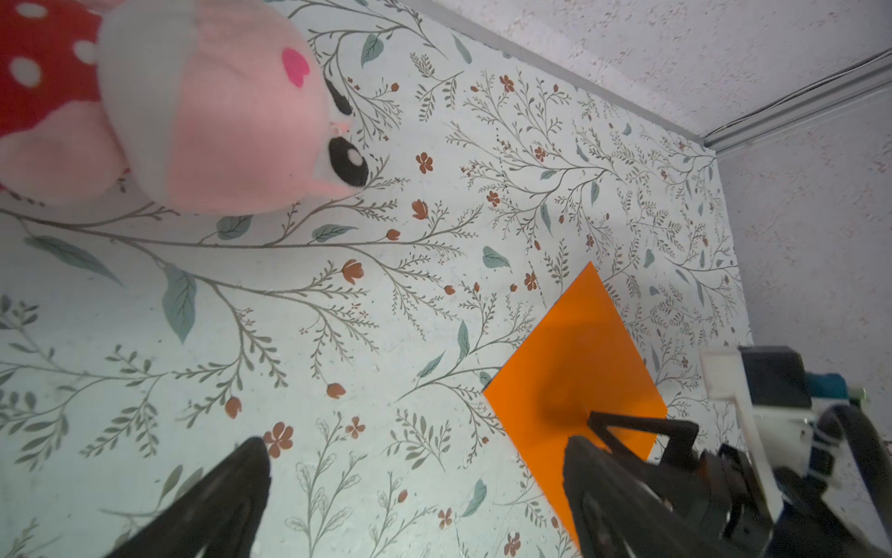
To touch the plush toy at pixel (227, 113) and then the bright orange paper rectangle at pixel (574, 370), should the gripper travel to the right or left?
right
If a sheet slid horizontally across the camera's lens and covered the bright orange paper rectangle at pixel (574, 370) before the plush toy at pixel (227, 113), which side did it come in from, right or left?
right
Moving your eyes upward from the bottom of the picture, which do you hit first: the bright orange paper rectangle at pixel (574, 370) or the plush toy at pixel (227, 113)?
the bright orange paper rectangle
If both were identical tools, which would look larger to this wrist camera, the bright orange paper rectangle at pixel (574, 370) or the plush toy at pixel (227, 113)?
the plush toy
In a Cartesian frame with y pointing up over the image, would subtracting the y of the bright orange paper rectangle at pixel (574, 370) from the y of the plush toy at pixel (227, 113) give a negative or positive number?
positive
